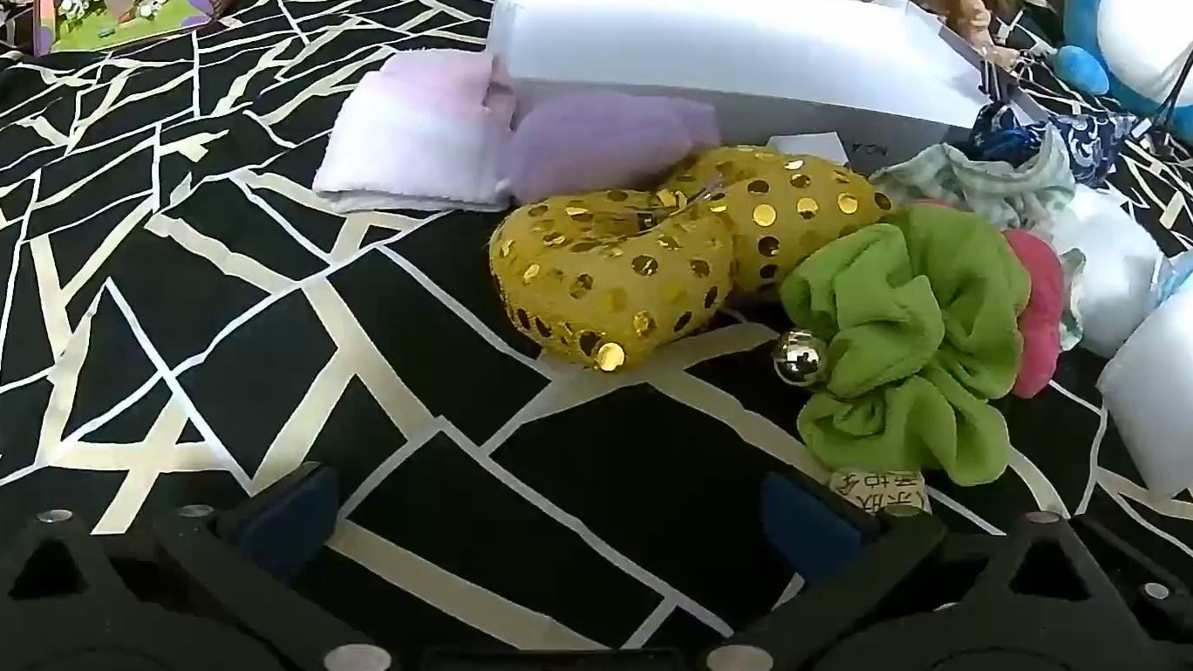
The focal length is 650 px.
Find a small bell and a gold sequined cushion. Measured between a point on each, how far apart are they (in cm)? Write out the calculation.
Small bell: pixel (799, 361), depth ≈ 15.1 cm
Gold sequined cushion: pixel (644, 263), depth ≈ 15.0 cm
Gap across the image ≈ 4.5 cm
Depth gap = 15.1 − 15.0 = 0.1 cm
Straight-line distance = √(gap across the image² + depth gap²) = √(4.5² + 0.1²) = 4.5 cm
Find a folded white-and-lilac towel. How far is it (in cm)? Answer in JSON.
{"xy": [418, 141], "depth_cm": 20.5}
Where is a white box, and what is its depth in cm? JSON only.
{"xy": [732, 37], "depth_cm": 36.3}
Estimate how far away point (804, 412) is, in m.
0.163
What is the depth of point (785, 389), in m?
0.176
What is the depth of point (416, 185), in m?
0.210
